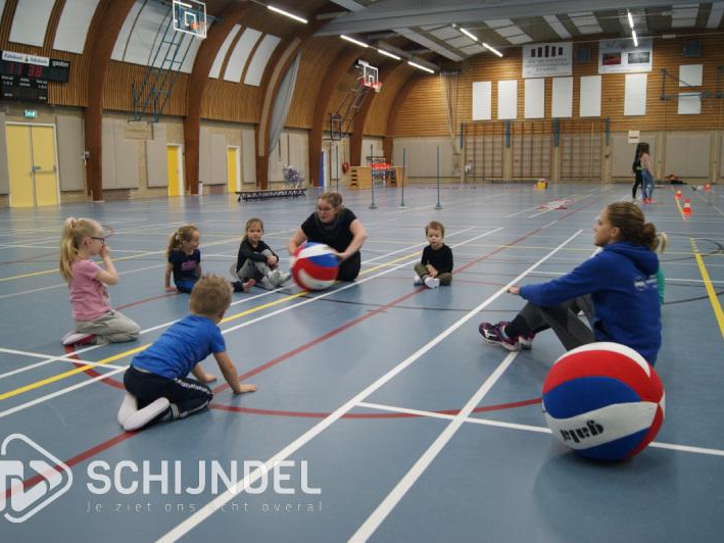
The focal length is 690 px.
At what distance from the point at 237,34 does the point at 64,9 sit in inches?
382

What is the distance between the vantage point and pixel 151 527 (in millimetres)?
2914

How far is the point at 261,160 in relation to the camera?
3922 centimetres

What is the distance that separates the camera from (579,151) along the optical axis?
48550mm

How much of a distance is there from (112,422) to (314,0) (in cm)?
3278

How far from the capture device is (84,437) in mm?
3860

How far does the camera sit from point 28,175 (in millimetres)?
27119

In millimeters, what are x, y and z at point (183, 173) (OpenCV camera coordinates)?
(-9189, -5066, 35212)

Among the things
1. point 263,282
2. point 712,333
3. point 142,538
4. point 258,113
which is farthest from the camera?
point 258,113

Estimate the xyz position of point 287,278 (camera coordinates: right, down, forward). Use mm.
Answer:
(-942, 84, 8662)

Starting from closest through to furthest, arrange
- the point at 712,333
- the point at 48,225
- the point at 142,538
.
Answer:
the point at 142,538
the point at 712,333
the point at 48,225

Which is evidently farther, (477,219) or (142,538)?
(477,219)

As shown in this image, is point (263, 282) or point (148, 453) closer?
point (148, 453)

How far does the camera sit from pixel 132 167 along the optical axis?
103ft

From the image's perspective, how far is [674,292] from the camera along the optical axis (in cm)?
801

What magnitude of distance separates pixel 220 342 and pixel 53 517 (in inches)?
58.1

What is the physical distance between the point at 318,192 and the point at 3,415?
112 feet

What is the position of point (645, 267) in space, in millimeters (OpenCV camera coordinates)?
(1708, -21, 4152)

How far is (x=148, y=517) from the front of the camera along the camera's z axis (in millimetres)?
2999

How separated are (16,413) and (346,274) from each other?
5.08 m

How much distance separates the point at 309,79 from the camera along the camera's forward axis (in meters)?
40.7

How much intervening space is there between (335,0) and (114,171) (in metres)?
12.9

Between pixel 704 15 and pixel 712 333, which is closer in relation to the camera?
pixel 712 333
